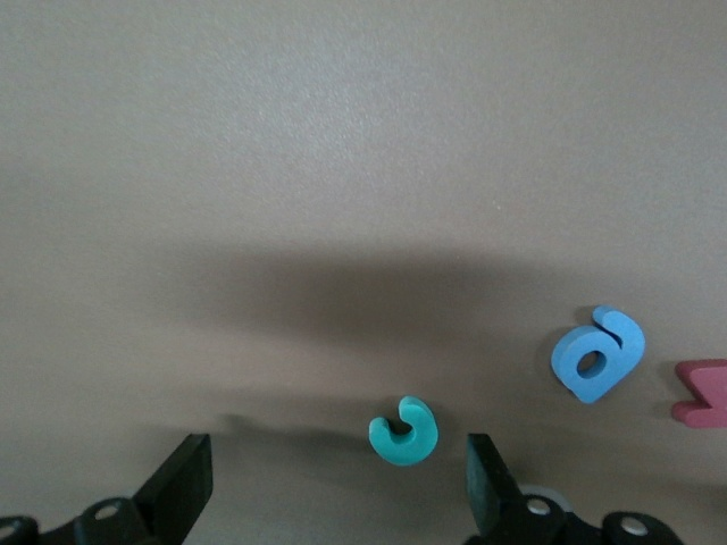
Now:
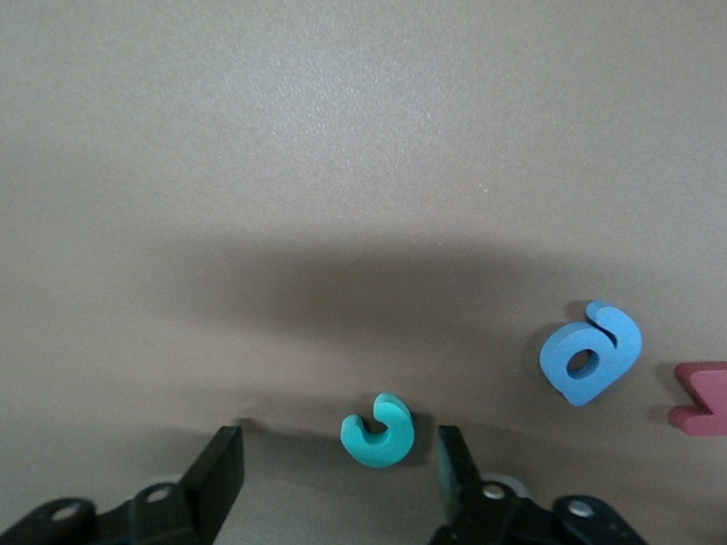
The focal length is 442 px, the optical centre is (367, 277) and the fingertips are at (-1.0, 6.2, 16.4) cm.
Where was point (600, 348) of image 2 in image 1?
[607, 349]
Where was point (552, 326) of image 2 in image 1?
[562, 330]
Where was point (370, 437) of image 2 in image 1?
[396, 437]
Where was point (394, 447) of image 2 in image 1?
[419, 446]
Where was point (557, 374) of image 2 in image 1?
[567, 374]
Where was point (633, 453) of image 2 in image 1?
[639, 446]
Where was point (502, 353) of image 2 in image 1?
[516, 356]
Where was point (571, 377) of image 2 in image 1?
[581, 377]
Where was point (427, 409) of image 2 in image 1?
[447, 408]
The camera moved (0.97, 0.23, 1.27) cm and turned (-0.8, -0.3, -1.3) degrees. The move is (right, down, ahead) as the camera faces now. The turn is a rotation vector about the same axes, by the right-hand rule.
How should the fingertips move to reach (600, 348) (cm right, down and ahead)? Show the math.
Same point in image 1: (607, 349)
Lens distortion: small
Without the rotation = (607, 349) rotated by (0.8, 0.3, 1.3) degrees = (608, 348)
Disparity in x = 608 − 600 = 8 px, too small to triangulate
Depth ≈ 14.5 cm
Right of the camera = (x − centre x) × depth / focal length = (600 − 367) × 14.5 / 442 = 7.6 cm
Down from the camera = (y − centre y) × depth / focal length = (348 − 277) × 14.5 / 442 = 2.3 cm
Offset = (right, down, depth) − fingertips = (7.6, 2.3, 14.5) − (-1.0, 6.2, 16.4) = (8.6, -3.9, -1.9) cm
Between the fingers? no
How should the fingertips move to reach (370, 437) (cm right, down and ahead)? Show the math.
Same point in image 1: (396, 437)
Lens distortion: small
Without the rotation = (396, 437) rotated by (0.8, 0.3, 1.3) degrees = (395, 431)
Disparity in x = 395 − 370 = 25 px
Pixels from centre = 395 − 367 = 28 px
Depth = (focal length × move right − pixels from centre × move ahead) / disparity = (442 × 0.97 − 28 × 1.27) / 25 = (428.74 − 35.56) / 25 = 393.18 / 25 = 15.7 cm
Right of the camera = (x − centre x) × depth / focal length = (370 − 367) × 15.7 / 442 = 0.1 cm
Down from the camera = (y − centre y) × depth / focal length = (437 − 277) × 15.7 / 442 = 5.7 cm
Offset = (right, down, depth) − fingertips = (0.1, 5.7, 15.7) − (-1.0, 6.2, 16.4) = (1.1, -0.5, -0.7) cm
Between the fingers? yes
